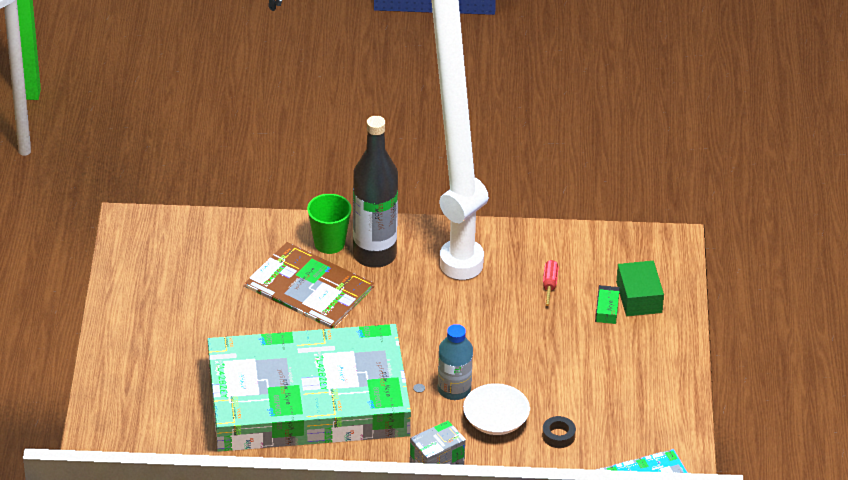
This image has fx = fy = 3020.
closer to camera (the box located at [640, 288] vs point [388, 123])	the box located at [640, 288]
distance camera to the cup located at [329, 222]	518 centimeters
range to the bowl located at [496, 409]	497 centimeters
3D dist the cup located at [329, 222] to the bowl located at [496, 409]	47 centimeters
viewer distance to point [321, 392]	492 centimeters
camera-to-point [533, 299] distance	517 centimeters
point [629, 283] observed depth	514 centimeters
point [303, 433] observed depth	489 centimeters
